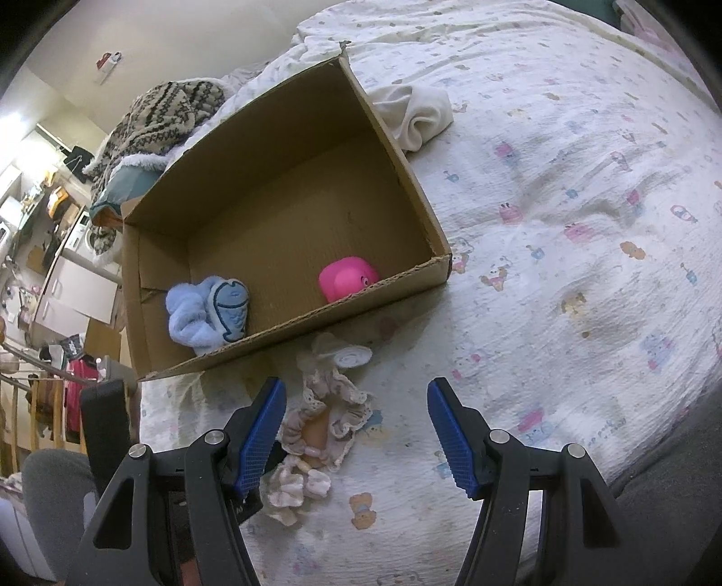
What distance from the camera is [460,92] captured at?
264 millimetres

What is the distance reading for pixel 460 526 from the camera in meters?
0.12

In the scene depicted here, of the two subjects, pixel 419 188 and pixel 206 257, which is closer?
pixel 419 188

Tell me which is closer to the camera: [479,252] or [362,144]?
[479,252]

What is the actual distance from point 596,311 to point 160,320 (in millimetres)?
387

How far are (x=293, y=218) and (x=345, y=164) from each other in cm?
7.5

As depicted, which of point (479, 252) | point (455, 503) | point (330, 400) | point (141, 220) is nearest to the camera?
point (455, 503)

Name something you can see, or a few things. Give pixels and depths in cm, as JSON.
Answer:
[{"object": "bed", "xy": [564, 180], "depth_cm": 17.7}]

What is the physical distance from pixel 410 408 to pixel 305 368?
8.3 centimetres

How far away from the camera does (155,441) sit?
269 millimetres

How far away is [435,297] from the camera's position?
0.640 ft

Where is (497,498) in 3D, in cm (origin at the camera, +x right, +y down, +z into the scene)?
(3.3, 4.5, 4.9)

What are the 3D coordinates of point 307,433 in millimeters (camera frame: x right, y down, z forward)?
(-38, 90, 191)

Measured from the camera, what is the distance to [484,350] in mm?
161

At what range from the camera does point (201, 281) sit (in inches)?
11.71

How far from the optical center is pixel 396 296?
0.18 meters

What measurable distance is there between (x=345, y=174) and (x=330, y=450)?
0.24 metres

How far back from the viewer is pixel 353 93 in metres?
0.18
